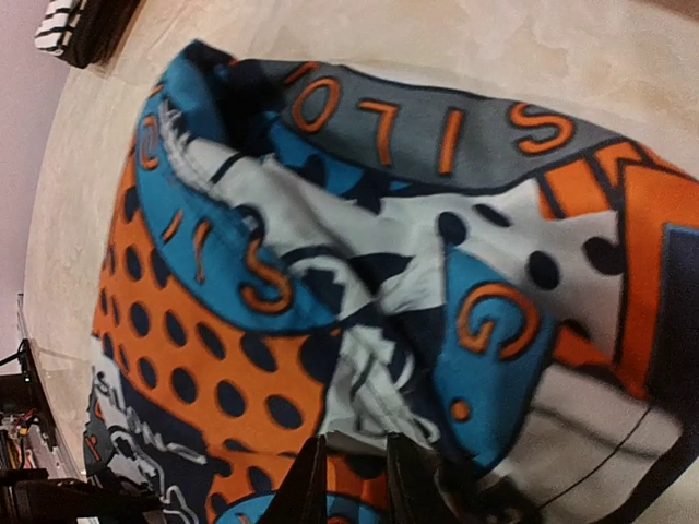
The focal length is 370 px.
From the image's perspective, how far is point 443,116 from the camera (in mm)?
100

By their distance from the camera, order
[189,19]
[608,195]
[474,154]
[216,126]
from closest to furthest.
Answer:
[608,195] < [474,154] < [216,126] < [189,19]

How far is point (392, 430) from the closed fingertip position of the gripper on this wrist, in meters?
0.012

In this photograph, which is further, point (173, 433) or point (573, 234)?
point (173, 433)

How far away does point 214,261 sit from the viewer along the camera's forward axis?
4.49 inches

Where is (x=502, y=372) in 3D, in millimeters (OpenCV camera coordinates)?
(36, 27, 81)

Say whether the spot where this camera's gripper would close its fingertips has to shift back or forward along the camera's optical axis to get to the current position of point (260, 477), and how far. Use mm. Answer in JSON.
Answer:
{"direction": "forward", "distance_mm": 23}

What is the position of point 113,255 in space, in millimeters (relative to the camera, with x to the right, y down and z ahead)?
(-106, -2, 143)

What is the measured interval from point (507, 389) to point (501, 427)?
0.010m

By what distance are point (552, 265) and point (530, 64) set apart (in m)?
0.060

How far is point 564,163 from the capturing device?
0.080 metres

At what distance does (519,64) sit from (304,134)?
0.073 meters

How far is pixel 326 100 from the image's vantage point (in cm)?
11.7

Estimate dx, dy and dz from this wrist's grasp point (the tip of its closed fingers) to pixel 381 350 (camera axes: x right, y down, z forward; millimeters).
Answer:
(7, -29, 4)

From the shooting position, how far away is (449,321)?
0.091 m

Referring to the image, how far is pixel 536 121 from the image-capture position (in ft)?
0.289

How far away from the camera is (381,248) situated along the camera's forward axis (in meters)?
0.103

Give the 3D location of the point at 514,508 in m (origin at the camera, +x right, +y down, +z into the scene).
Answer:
(0.044, 0.067, 0.079)

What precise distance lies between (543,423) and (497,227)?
5.0 cm

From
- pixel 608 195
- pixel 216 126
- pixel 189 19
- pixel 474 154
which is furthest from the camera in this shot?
pixel 189 19

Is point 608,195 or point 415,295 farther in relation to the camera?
point 415,295

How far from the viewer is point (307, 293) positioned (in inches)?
4.12

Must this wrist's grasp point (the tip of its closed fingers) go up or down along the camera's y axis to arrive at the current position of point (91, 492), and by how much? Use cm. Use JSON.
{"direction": "down", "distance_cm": 7.6}

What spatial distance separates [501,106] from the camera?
0.094 meters

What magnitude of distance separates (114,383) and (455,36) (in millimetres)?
212

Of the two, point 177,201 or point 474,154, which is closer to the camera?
point 474,154

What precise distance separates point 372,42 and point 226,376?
0.424 ft
